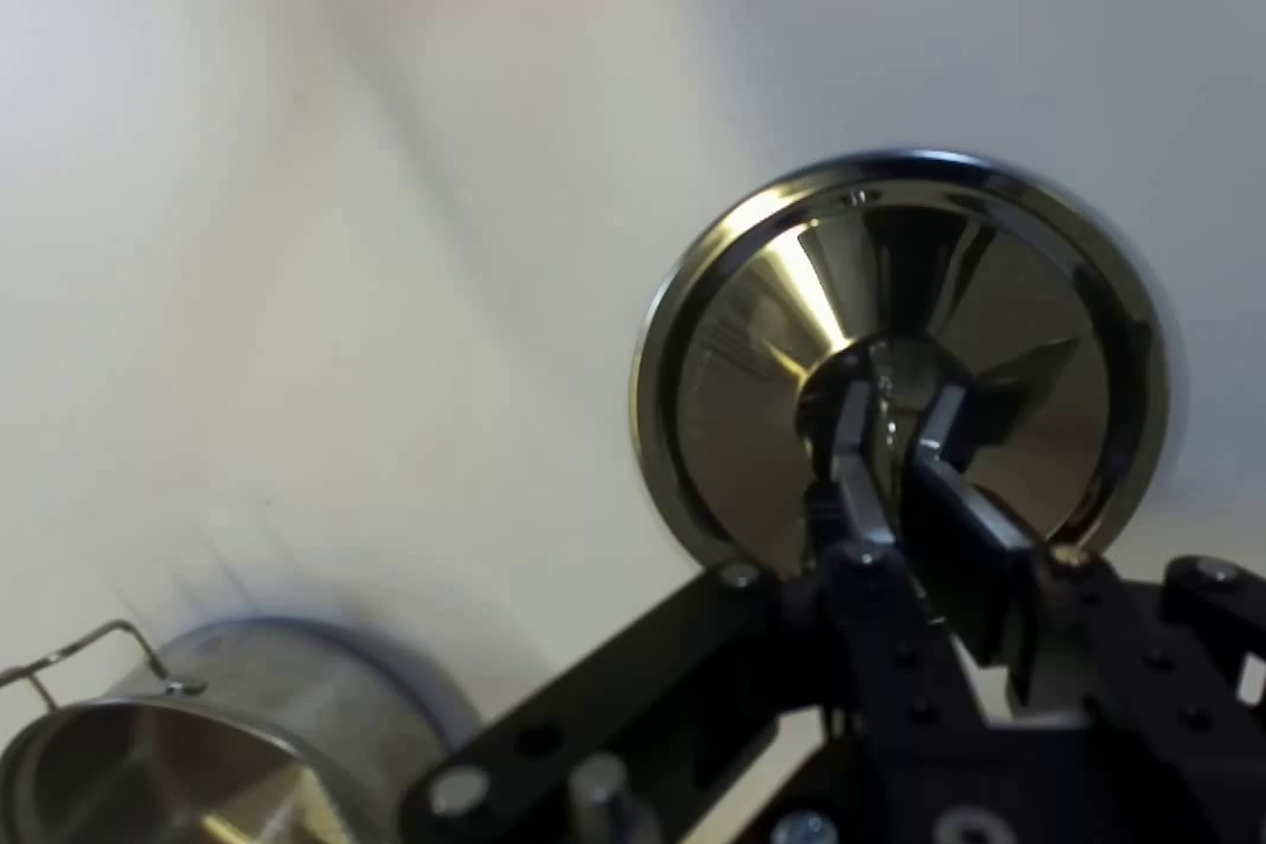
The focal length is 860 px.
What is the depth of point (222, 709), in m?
0.176
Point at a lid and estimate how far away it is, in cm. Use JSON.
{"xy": [905, 268], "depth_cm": 15.5}
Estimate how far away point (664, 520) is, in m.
0.183
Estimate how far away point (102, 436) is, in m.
0.195
